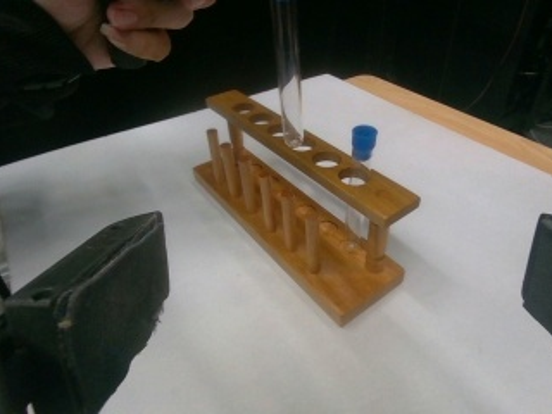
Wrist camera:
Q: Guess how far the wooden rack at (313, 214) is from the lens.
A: The depth is 25.9 cm.
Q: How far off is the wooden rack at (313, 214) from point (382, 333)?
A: roughly 9.8 cm
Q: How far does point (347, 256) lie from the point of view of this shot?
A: Close to 29.9 cm.
